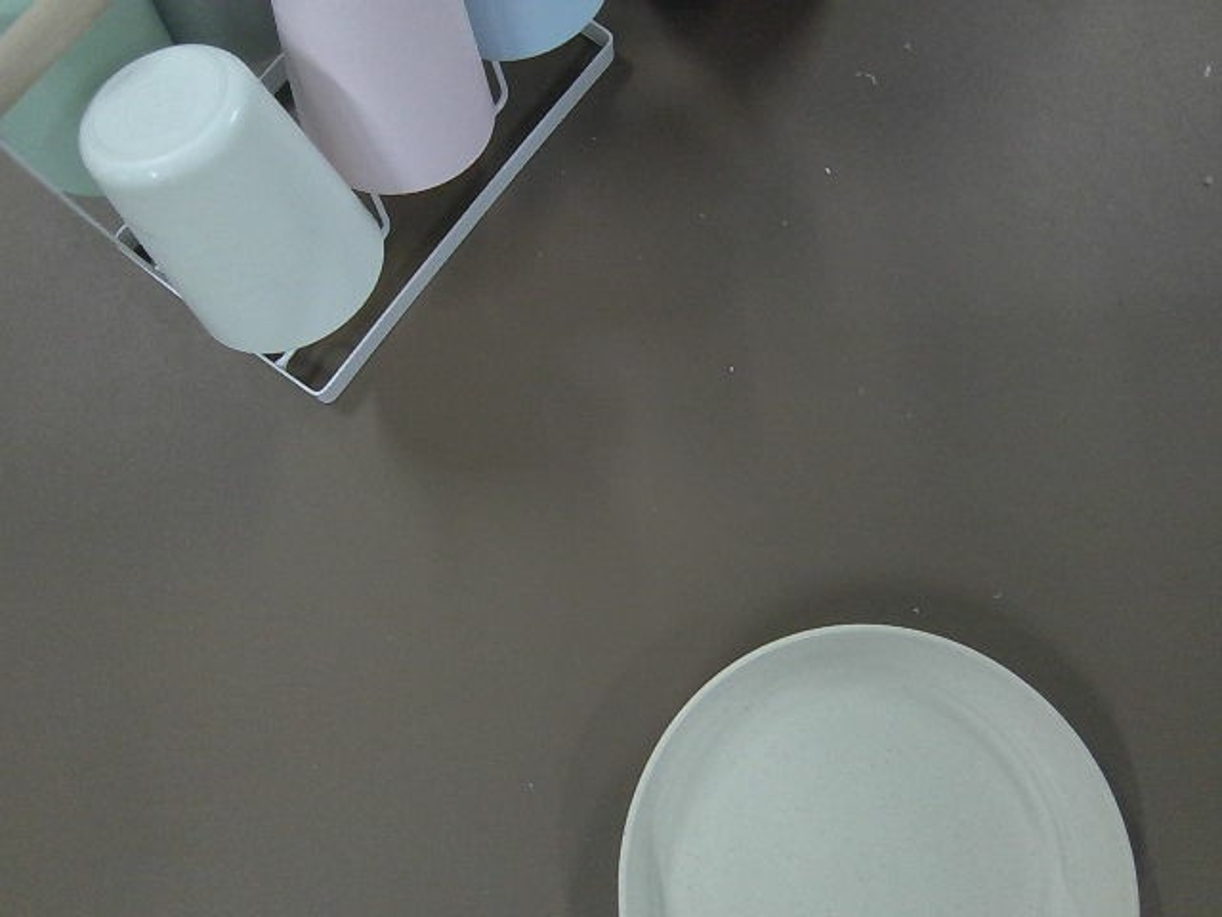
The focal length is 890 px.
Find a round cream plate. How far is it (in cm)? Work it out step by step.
Pixel: (879, 784)
Opposite edges: (644, 770), (1100, 770)
Size in the image = 1100 − 644 = 456 px
Actual size ≈ 18.3 cm
Distance from the camera = focal length × actual size ÷ size in the image = 890 × 18.3 ÷ 456 = 35.7 cm
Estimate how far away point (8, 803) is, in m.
0.383
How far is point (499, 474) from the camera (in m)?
0.405
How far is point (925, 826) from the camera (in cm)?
36.5
